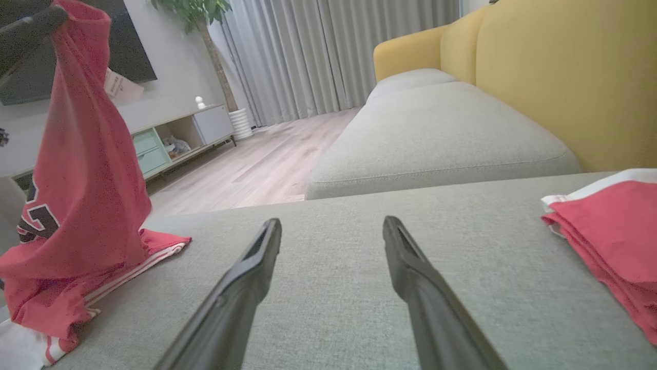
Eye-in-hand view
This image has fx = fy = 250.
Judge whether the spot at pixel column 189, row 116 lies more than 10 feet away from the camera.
nope
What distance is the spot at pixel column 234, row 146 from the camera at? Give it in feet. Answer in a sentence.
Its depth is about 10 feet.
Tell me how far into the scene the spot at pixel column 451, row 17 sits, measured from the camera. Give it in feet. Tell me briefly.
9 feet.
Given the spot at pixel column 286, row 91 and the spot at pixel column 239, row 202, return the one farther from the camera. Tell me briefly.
The spot at pixel column 286, row 91, I'd say.
